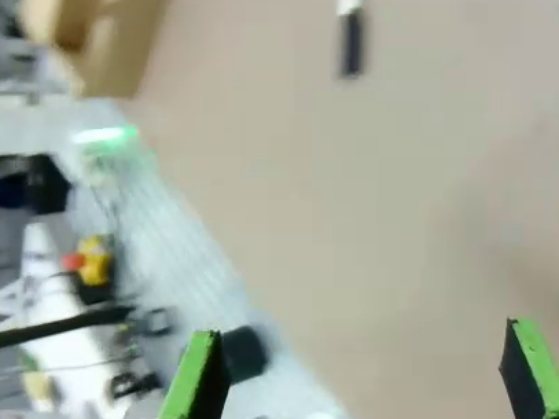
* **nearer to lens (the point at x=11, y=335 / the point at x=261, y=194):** the point at x=261, y=194
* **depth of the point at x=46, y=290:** 1102 mm
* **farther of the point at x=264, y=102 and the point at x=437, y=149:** the point at x=264, y=102
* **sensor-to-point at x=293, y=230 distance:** 448 mm
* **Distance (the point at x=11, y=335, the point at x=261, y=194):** 467 mm
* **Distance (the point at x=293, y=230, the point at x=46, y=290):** 886 mm
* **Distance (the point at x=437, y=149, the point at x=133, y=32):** 413 mm
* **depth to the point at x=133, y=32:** 573 mm
